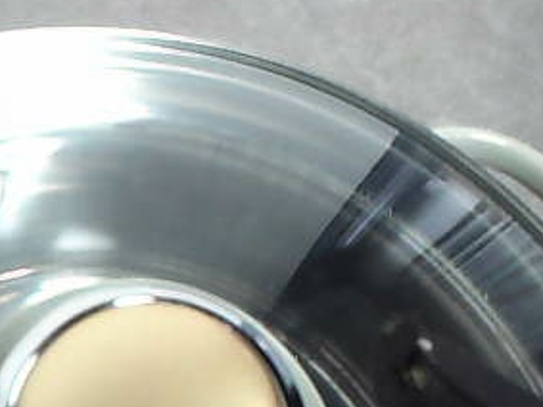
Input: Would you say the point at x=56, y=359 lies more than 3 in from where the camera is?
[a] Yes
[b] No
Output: a
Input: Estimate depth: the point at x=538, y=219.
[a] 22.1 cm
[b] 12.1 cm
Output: a
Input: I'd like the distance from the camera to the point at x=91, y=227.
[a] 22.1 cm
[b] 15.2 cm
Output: a
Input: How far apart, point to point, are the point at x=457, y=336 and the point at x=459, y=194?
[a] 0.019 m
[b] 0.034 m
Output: b
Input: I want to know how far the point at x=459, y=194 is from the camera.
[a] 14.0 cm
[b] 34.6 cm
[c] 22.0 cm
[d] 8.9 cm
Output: c
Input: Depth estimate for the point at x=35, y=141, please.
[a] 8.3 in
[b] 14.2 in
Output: a
